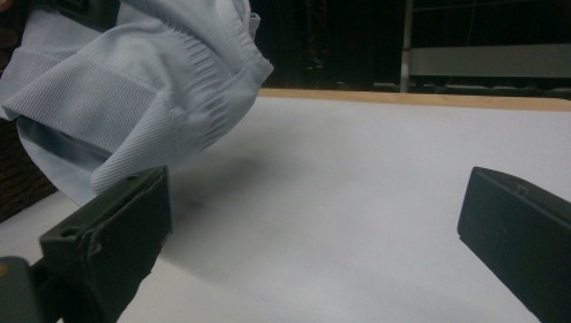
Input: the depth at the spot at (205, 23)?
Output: 0.220 m
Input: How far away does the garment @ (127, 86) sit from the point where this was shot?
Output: 0.194 m
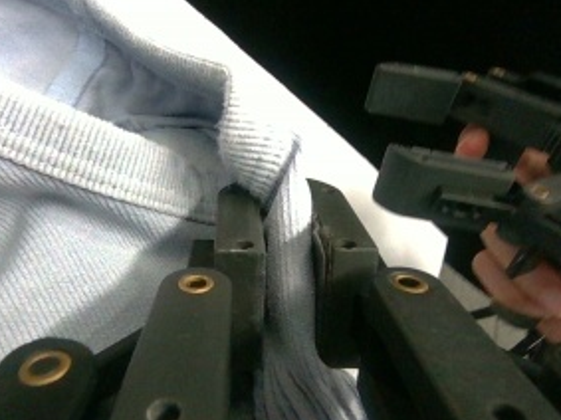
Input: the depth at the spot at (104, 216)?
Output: 0.104 m
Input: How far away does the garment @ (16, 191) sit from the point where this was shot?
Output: 0.094 m
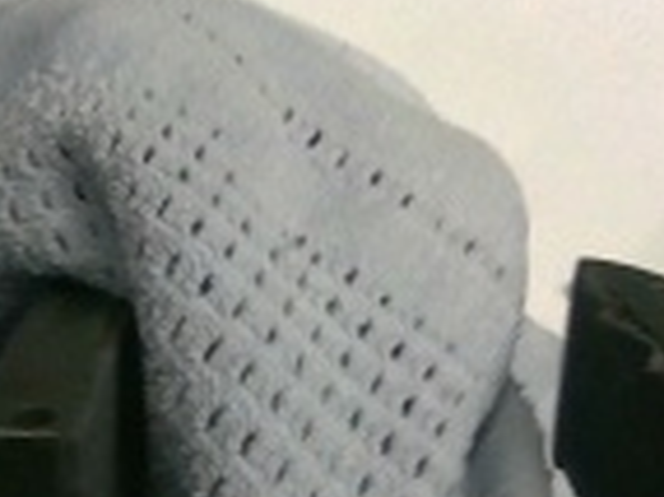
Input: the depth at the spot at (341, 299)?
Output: 0.082 m
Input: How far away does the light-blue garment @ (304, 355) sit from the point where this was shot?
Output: 0.080 m
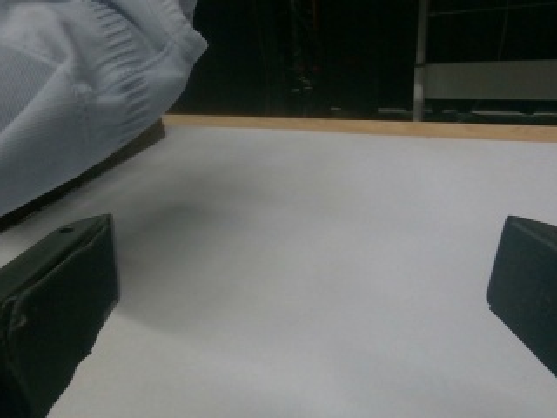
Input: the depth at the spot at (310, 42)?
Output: 1.873 m
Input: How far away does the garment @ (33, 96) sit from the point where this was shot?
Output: 0.194 m
